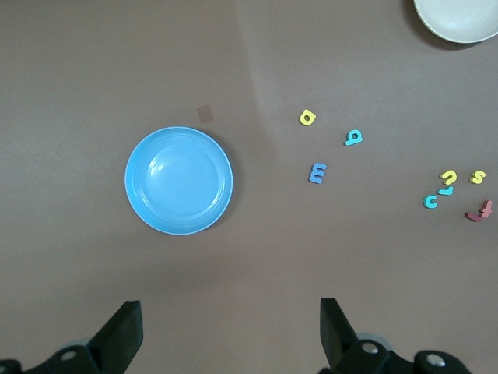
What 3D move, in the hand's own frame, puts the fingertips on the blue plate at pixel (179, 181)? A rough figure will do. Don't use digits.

One hundred twenty-six millimetres to the left, then forty-four millimetres up, then four hundred nine millimetres forward

